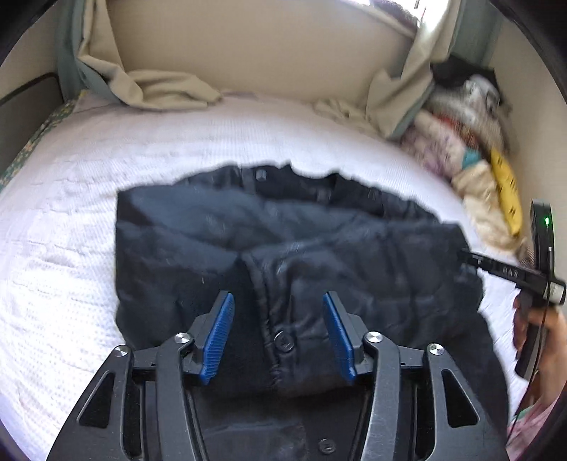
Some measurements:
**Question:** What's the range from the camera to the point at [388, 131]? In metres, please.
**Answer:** Roughly 0.660 m from the viewpoint.

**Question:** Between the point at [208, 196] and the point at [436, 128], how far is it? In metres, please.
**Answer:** Close to 0.787 m.

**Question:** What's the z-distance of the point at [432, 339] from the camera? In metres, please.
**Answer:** Its depth is about 0.172 m.

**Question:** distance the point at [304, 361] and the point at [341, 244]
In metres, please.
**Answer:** It's about 0.118 m.

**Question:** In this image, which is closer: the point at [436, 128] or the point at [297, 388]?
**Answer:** The point at [297, 388] is nearer.

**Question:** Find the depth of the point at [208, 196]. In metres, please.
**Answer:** Estimated at 0.217 m.

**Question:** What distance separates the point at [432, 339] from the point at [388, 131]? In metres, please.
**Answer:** They're about 0.750 m apart.

